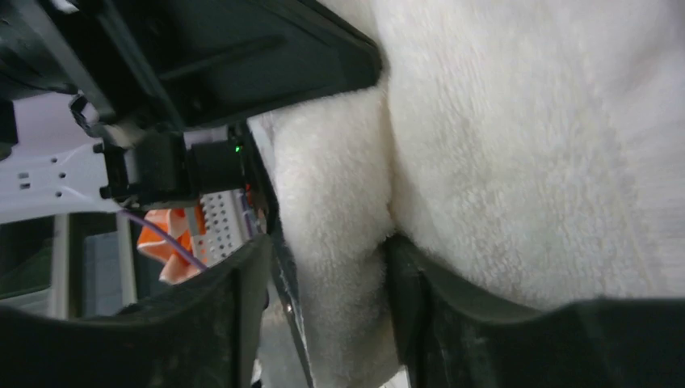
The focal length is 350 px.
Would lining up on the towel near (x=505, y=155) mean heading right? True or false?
true
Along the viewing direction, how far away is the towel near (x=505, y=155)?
approx. 10.1 centimeters
